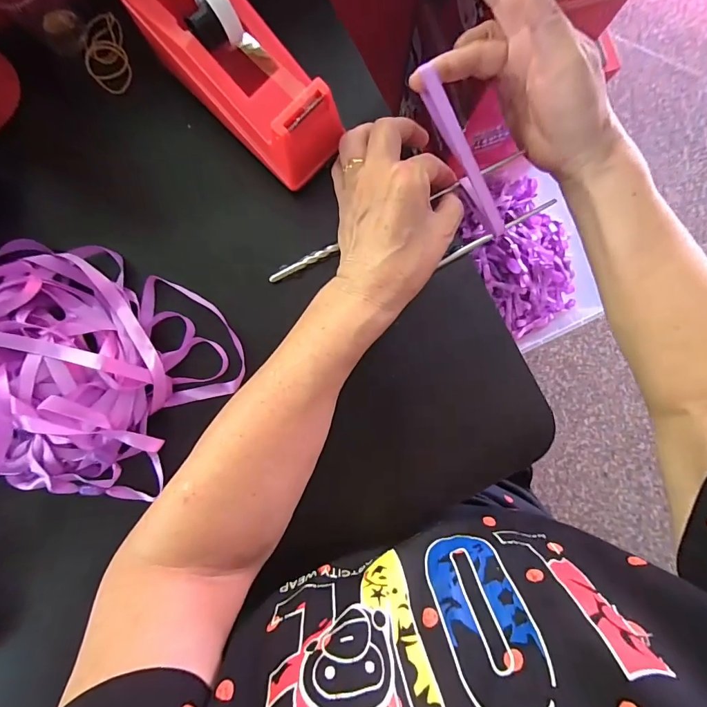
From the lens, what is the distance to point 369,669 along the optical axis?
19.5 cm

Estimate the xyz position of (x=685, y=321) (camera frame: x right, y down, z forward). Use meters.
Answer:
(0.229, -0.023, 0.273)

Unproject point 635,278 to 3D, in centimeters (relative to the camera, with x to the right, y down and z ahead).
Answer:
(20.4, -5.5, 28.6)

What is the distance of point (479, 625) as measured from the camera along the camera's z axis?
21.4cm

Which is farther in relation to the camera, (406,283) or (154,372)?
(154,372)

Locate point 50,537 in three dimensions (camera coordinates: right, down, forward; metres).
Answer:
(-0.256, 0.155, 0.344)

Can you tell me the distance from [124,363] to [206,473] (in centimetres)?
10.7

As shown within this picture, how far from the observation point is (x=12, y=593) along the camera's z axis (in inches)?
12.72

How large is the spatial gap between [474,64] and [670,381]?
0.266 meters

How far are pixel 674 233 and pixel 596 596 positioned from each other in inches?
9.31

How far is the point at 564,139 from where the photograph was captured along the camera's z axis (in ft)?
0.898

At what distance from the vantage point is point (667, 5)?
1.136 meters

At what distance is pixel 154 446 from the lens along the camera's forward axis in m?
0.285

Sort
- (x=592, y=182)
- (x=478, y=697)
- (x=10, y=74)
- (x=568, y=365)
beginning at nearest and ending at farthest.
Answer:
(x=478, y=697)
(x=592, y=182)
(x=10, y=74)
(x=568, y=365)

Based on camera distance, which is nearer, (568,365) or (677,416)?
(677,416)

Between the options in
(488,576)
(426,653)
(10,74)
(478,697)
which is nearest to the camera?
(478,697)

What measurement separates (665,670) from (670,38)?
1631 millimetres

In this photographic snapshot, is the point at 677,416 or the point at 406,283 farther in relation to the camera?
the point at 677,416

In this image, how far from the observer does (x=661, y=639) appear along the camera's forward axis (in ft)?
0.589

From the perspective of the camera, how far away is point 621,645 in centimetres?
17.9

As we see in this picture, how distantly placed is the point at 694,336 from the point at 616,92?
4.020 feet

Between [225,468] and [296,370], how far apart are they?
74 millimetres

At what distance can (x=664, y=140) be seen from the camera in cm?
110.4
